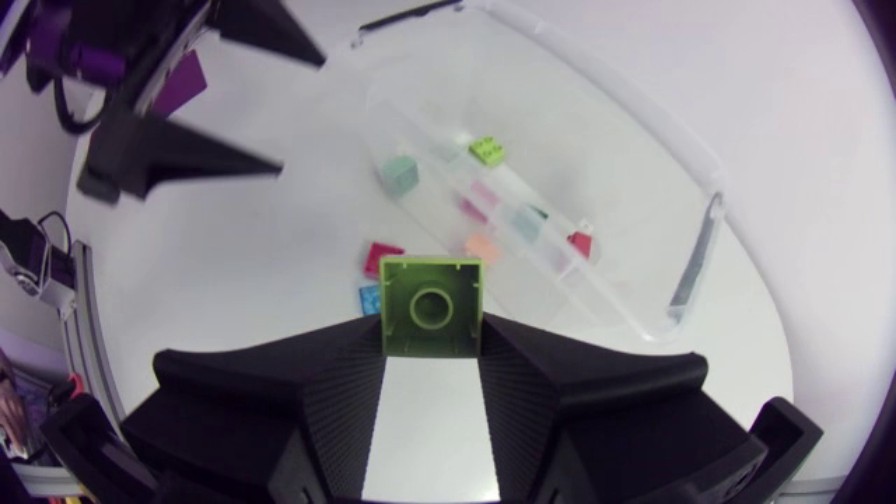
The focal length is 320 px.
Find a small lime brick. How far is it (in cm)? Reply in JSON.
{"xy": [487, 147], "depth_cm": 35.4}
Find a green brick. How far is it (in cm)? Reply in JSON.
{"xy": [433, 304], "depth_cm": 10.2}
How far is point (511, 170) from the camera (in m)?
0.37
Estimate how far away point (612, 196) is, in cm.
28.1
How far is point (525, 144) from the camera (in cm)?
33.0
